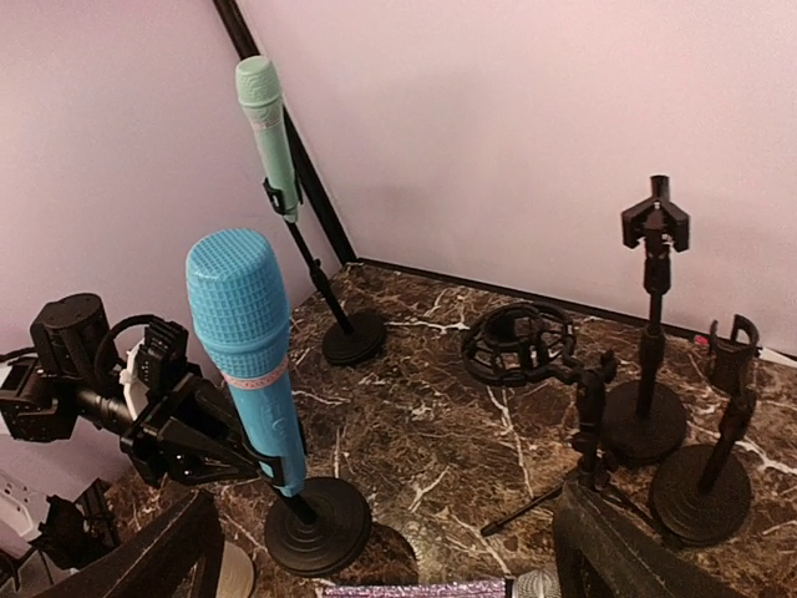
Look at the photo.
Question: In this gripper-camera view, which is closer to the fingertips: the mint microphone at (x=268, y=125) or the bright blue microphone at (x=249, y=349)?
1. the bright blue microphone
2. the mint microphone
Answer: 1.

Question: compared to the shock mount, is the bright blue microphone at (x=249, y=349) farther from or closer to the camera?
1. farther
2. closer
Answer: 2.

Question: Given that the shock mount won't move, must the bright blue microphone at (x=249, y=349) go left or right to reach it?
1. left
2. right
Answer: 2.

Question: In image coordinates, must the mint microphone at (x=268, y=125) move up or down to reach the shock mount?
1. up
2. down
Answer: 2.

